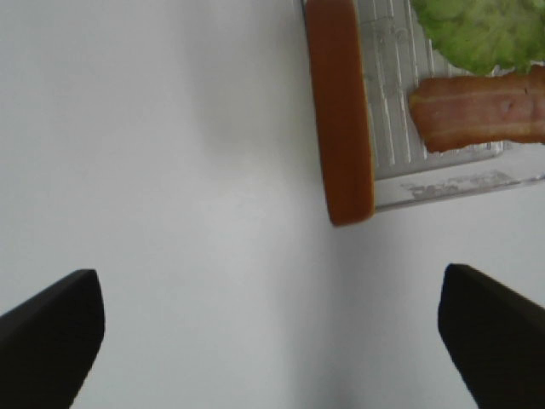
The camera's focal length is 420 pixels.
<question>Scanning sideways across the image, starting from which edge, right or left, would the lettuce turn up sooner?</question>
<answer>right</answer>
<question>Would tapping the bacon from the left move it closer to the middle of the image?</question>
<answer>no</answer>
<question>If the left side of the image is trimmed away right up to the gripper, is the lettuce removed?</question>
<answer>no</answer>
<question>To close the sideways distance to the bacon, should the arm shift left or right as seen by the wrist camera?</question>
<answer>right</answer>
